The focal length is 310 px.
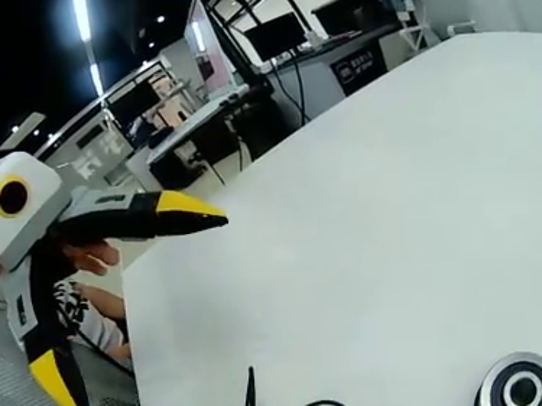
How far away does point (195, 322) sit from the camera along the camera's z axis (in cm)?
25.7

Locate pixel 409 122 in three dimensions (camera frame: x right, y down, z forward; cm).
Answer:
(18.9, -11.8, 38.2)

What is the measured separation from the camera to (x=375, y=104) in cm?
49.6

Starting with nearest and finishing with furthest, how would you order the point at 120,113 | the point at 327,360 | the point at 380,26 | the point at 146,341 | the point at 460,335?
the point at 460,335, the point at 327,360, the point at 146,341, the point at 380,26, the point at 120,113

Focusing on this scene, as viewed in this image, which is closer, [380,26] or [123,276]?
[123,276]

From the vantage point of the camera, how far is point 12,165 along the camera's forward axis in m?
0.151

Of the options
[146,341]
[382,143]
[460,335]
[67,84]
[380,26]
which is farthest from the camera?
[67,84]

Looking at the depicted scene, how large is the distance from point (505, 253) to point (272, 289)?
183 mm

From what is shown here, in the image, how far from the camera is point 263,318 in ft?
0.727

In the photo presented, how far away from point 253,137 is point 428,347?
8.035 feet

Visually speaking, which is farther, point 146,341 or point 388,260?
point 146,341

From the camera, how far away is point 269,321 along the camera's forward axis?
0.709ft

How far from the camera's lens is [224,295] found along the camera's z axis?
0.888 ft

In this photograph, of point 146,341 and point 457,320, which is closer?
point 457,320

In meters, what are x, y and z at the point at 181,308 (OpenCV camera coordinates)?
(-0.091, 0.106, 0.289)

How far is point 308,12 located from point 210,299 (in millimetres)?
4082

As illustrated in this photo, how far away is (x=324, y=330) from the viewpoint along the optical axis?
186mm

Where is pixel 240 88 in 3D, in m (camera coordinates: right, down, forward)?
(-0.057, -0.238, 0.602)

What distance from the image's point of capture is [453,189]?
23.2cm

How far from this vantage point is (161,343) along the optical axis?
0.840 feet

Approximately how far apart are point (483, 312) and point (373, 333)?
0.070 metres

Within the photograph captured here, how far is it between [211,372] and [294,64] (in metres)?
2.142

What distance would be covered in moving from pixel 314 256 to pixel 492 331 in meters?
0.157
